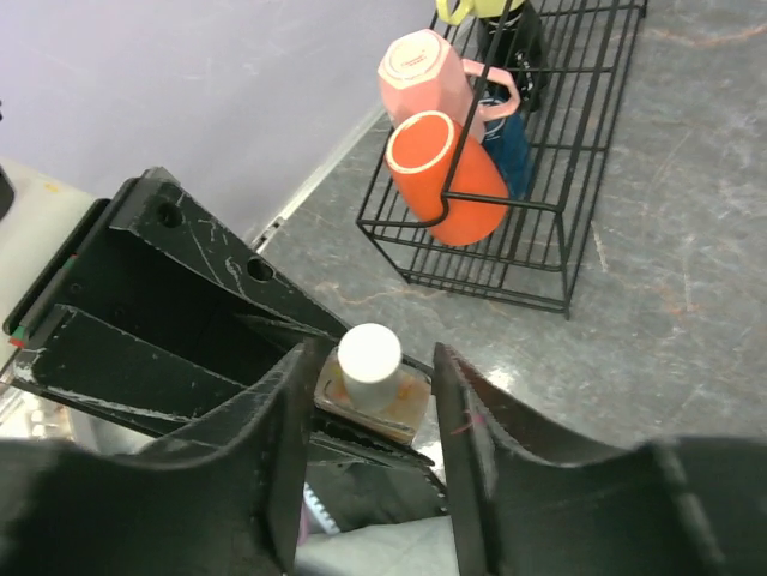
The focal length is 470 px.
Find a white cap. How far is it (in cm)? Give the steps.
Pixel: (368, 348)
Edges: (338, 353), (400, 353)
Size in the image = 400 − 338 = 62 px
True size ≈ 1.6 cm
Depth = focal length × true size ÷ size in the image = 470 × 1.6 ÷ 62 = 12.1 cm
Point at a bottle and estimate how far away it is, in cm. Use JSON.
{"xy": [366, 387], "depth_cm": 12.0}
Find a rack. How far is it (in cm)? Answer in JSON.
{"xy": [536, 246], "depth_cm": 55.4}
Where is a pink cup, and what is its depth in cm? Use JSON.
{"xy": [422, 72], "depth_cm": 38.0}
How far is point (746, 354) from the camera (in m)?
0.44
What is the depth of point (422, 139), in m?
0.36
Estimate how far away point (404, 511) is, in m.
0.51
